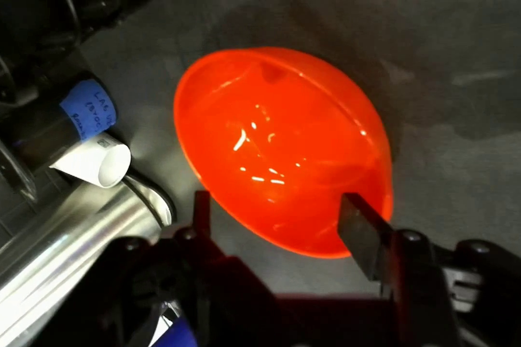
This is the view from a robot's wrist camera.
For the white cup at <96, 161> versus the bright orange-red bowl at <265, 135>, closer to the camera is the bright orange-red bowl.
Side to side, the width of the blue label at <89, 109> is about 4.7 centimeters.
